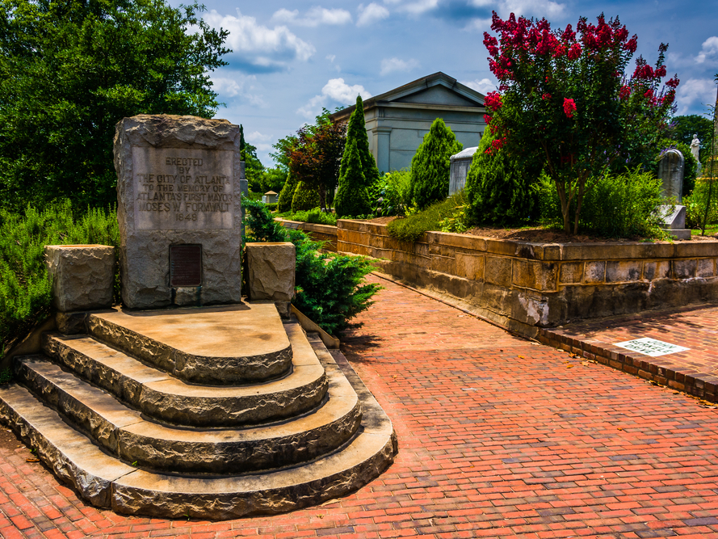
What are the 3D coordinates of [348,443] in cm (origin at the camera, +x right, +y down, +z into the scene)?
(-8, 130, 407)

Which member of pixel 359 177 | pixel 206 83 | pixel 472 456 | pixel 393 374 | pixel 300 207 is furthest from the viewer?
pixel 300 207

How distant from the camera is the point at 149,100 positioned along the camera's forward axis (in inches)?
427

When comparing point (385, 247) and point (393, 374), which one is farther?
point (385, 247)

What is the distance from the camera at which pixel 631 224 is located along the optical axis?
8258mm

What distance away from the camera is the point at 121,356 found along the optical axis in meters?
4.84

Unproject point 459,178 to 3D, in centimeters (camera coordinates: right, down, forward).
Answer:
(229, -207, 1232)

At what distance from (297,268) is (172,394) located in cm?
334

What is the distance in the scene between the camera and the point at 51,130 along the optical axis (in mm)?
10025

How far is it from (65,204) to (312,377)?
6.08 meters

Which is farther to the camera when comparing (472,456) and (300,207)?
(300,207)

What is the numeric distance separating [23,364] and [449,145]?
34.5ft

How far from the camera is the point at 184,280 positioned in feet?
20.0

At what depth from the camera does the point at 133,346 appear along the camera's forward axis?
483 centimetres

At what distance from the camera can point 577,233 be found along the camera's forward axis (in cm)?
811

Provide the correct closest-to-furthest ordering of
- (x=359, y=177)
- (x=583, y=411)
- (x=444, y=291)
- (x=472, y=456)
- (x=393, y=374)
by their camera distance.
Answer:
(x=472, y=456) → (x=583, y=411) → (x=393, y=374) → (x=444, y=291) → (x=359, y=177)

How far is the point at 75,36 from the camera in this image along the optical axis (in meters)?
10.6

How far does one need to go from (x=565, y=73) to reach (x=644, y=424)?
485 centimetres

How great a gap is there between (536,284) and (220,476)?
526cm

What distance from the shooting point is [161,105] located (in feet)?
35.9

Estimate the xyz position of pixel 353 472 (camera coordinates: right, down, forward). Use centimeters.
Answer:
(-4, 138, 370)

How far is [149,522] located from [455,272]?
7221mm

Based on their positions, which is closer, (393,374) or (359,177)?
(393,374)
